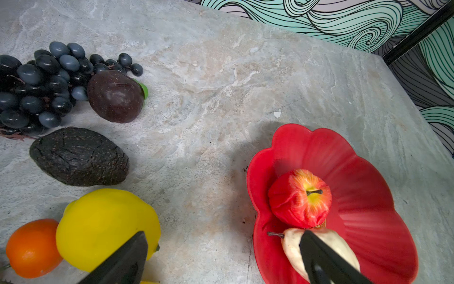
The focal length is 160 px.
From the camera's view, which way would the avocado have to be slid to move it away from the gripper, right or left?
left

To spot the avocado near the beginning of an edge-to-edge sweep of the photo, should the sweep begin at the right or left edge?
left

If this photo were flipped upside down, would the avocado appear above the dark round fruit at (115, 97)?
yes

To centre the dark round fruit at (115, 97) in a zoomed-in view, which direction should the image itself be dragged, right or left?
right

